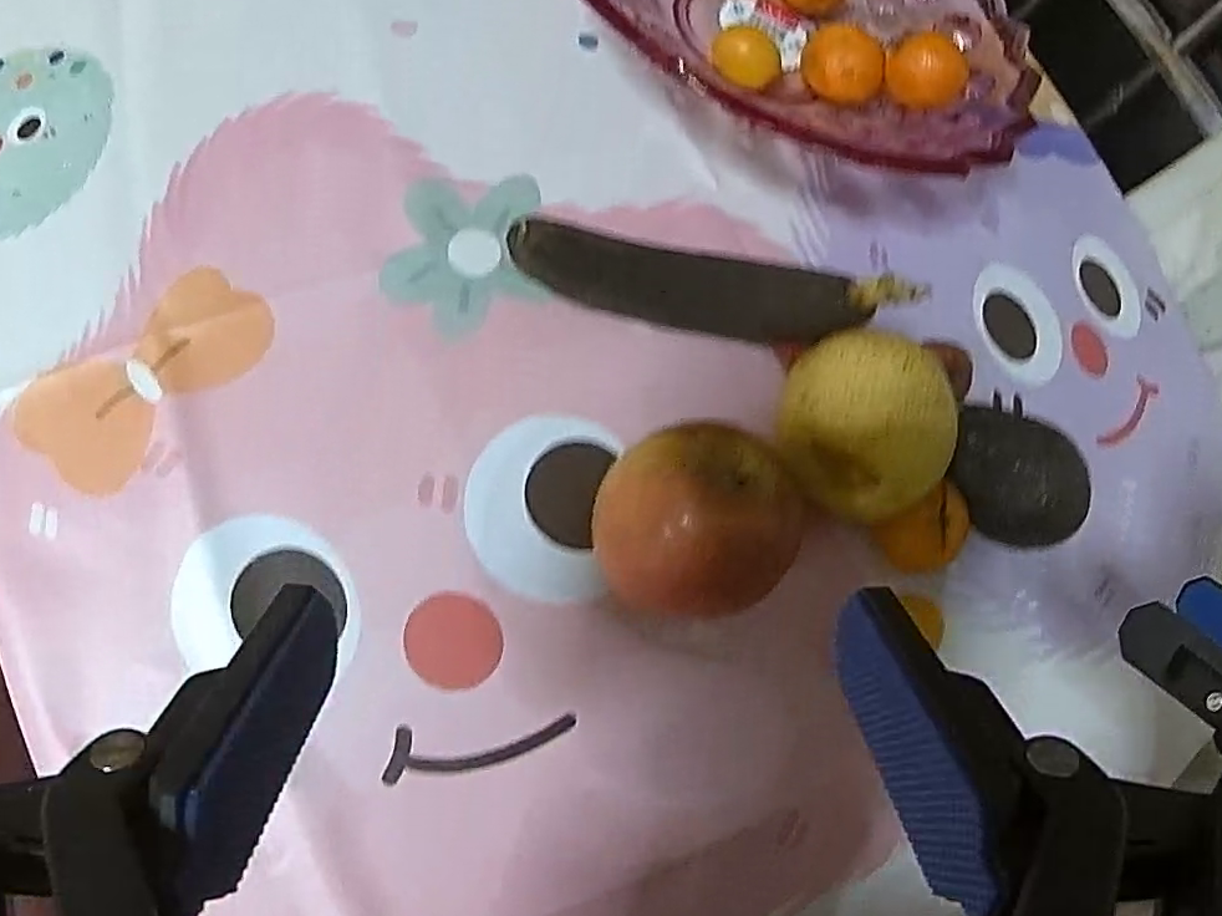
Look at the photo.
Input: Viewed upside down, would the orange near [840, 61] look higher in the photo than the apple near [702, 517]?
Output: no
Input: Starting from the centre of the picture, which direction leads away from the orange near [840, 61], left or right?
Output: left
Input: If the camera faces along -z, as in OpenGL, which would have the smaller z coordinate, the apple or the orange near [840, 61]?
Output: the orange
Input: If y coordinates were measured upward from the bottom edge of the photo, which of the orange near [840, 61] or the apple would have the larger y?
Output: the orange
